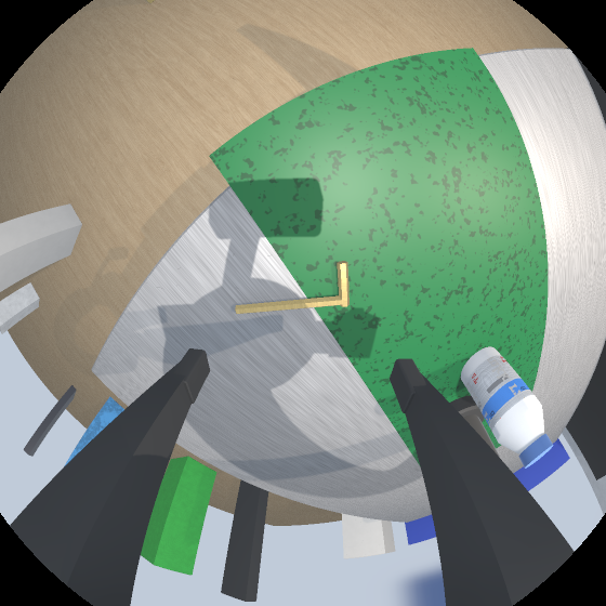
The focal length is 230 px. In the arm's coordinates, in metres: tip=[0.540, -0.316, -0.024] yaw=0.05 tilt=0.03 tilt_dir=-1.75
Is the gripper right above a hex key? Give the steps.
Hex key: pixel (306, 302)
Where the gripper would land: (304, 301)
Gap right in the image ≈ 0.002 m
Gap up in the image ≈ 0.000 m
Image right, in the arm's axes = (cos(yaw), sin(yaw)) = (cos(0.05), sin(0.05)) = (0.999, 0.050)
Image up, in the arm's axes = (-sin(yaw), cos(yaw)) = (-0.050, 0.999)
Move = gap right × image right + gap up × image up = 0.002 × (0.999, 0.050) + 0.000 × (-0.050, 0.999) = (0.002, 0.000) m
New position = tip + move = (0.540, -0.316) + (0.002, 0.000) = (0.542, -0.316) m
Distance to move = √(0.002² + 0.000²) = 0.002 m
Lined up (within 0.02 m)? 0.002 < 0.02, so yes
